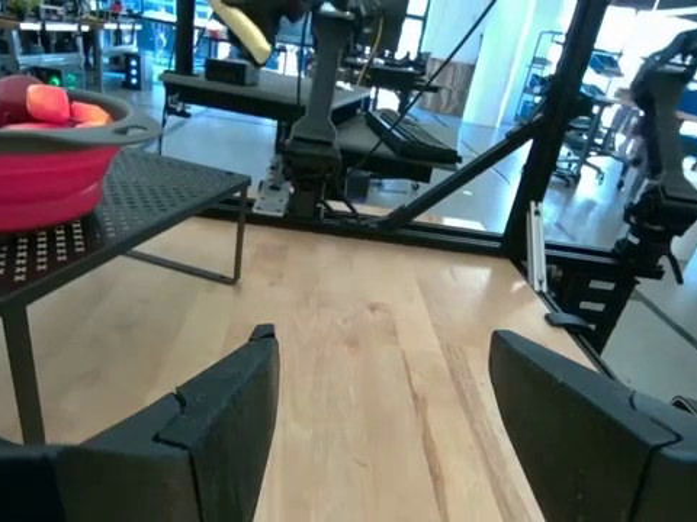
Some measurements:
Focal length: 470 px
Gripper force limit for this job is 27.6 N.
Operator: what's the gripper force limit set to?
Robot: 27.6 N
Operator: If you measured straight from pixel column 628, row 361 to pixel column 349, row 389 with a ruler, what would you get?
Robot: Measured point to point, pixel column 628, row 361 and pixel column 349, row 389 are 215.6 cm apart.
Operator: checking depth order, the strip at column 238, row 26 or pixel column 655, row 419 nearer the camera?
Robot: For the strip at column 238, row 26 versus pixel column 655, row 419, closer to the camera is pixel column 655, row 419.
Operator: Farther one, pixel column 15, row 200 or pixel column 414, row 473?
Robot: Ranking pixel column 15, row 200 and pixel column 414, row 473 by depth, the farther comes out as pixel column 414, row 473.
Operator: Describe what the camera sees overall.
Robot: Two dark gripper fingers reach over a light wood tabletop that's mostly clear in the middle. On the left, a black perforated metal stand holds a pink-red container with a gray rim and some reddish items inside. Behind the table there's a black frame, robot arms, a keyboard and a bright room with office chairs.
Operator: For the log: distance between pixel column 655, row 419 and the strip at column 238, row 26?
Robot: Pixel column 655, row 419 and the strip at column 238, row 26 sit about 45.0 cm from each other.
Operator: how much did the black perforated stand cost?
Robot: Can't tell its price from a photo.
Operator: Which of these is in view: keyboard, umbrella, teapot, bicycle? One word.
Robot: Keyboard
